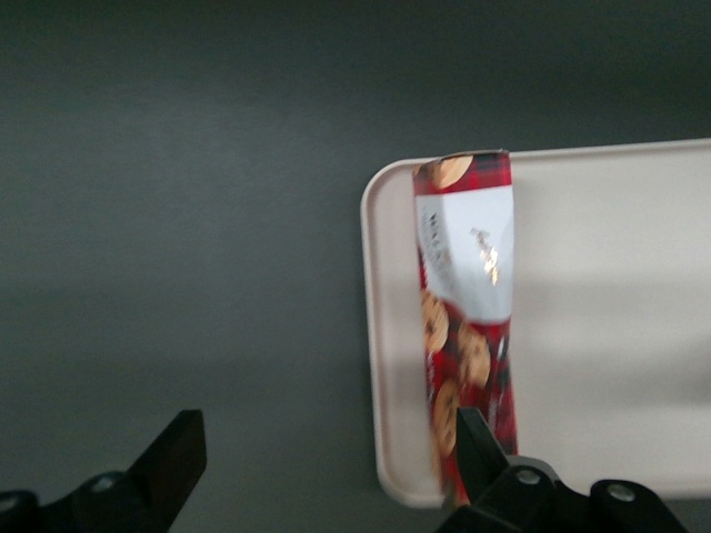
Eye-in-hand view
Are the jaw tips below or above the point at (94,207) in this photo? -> below
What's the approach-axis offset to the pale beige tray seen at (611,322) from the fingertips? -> 16.3 cm
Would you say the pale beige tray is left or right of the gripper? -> right
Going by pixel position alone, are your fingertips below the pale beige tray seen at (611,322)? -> yes
